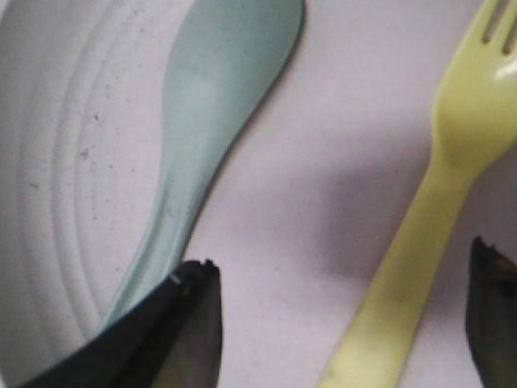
Q1. Is the part of the plate located at 345,17 lost if only the left half of the frame is kept?
a: no
b: yes
A1. b

Q2. For a person standing where the camera is and facing the same way, which hand, right or left, is nearer to the fork located at 467,149?
a: left
b: right
A2. b

